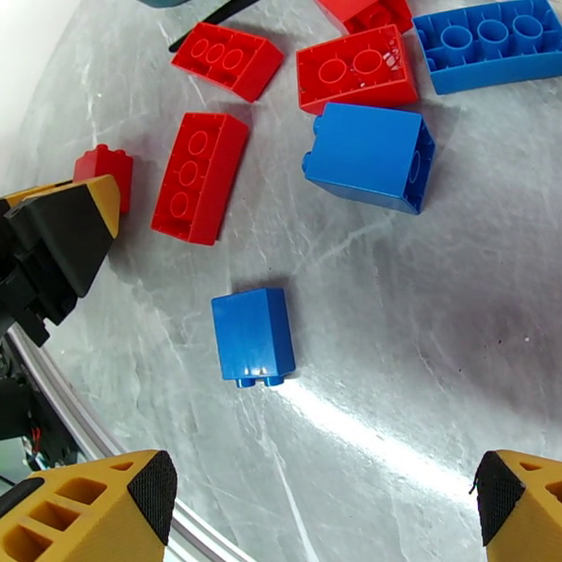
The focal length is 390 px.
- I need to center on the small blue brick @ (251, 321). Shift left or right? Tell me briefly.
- Going by the photo, left.
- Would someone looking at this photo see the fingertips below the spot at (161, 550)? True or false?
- False.
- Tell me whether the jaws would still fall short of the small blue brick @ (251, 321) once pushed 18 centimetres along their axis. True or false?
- false
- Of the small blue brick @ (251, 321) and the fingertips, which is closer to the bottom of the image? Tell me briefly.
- The fingertips are nearer the bottom of the image than the small blue brick @ (251, 321).
